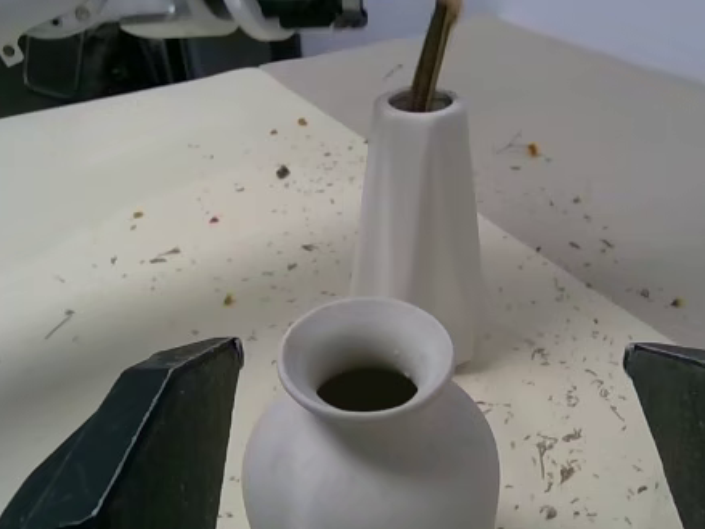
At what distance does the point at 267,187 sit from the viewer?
1.784 ft

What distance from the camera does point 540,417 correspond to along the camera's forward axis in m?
0.32

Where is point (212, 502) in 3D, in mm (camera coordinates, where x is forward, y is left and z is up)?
(89, 20, -33)

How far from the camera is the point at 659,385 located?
9.0 cm

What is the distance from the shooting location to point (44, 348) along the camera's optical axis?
1.251ft

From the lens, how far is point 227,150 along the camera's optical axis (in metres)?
0.60

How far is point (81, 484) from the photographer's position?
0.201 feet

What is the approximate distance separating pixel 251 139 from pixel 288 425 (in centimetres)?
48.6

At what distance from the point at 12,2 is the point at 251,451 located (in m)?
0.21

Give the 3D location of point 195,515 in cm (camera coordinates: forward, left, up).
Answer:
(7.9, 2.0, -3.1)

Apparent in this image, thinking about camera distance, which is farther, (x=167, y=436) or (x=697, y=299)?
(x=697, y=299)

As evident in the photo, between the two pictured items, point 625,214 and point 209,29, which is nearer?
point 209,29

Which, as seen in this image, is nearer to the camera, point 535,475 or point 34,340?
point 535,475

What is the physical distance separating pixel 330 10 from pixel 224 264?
0.22 meters

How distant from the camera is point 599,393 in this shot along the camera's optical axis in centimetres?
33.2

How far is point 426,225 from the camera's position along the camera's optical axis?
0.985ft

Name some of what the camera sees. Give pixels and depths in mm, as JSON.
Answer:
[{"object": "tall vase", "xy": [423, 216], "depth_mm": 298}]

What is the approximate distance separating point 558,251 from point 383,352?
0.29 metres
